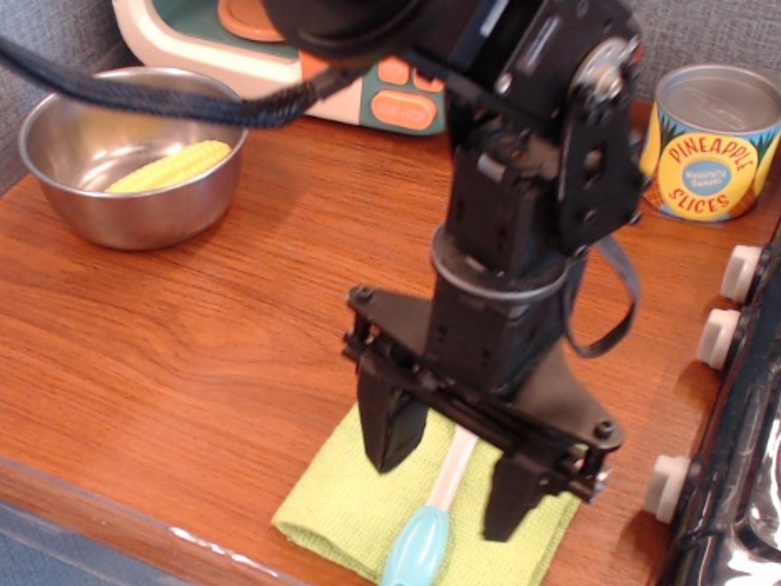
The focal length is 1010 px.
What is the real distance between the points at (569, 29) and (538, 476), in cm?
14.4
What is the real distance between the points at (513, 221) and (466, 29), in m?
0.071
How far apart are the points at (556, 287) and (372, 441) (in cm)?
10.4
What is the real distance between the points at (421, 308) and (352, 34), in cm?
16.4
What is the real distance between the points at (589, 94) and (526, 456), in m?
0.123
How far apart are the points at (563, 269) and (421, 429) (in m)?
0.114
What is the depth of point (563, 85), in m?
0.233
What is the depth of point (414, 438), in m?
0.382
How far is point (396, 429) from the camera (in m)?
0.362
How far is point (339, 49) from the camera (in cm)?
18.7
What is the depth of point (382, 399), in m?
0.345
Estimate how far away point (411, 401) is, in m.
0.364
